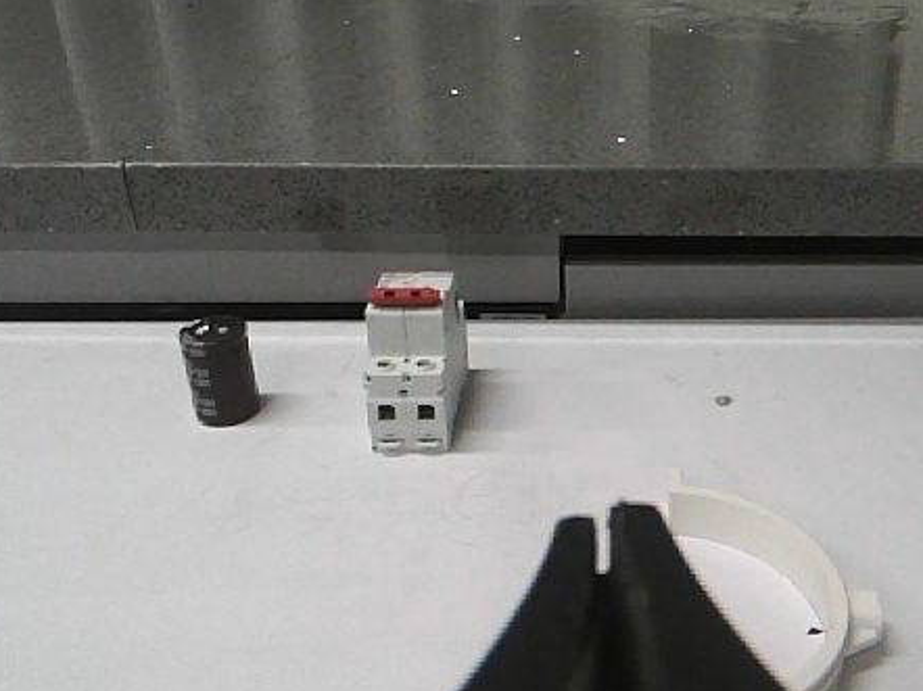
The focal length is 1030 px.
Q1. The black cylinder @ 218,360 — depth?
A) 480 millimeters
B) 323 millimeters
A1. A) 480 millimeters

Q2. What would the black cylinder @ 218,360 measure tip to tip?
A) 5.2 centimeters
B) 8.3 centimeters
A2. A) 5.2 centimeters

